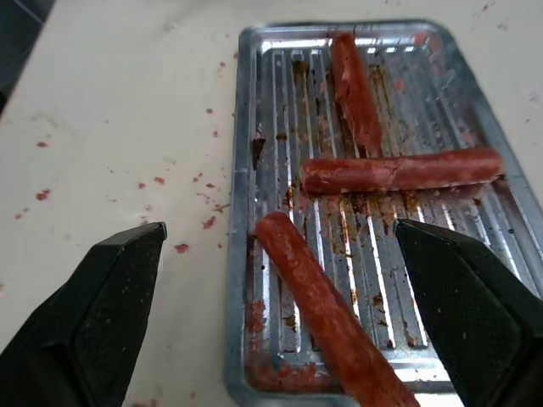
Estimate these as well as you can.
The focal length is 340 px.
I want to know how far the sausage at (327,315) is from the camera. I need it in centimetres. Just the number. 13.1
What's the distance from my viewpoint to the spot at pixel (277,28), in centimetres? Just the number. 23.3
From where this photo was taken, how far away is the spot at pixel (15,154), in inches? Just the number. 7.5
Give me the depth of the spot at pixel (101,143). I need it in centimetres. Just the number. 19.7
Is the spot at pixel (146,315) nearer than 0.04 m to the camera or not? nope
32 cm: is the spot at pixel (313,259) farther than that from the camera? nope
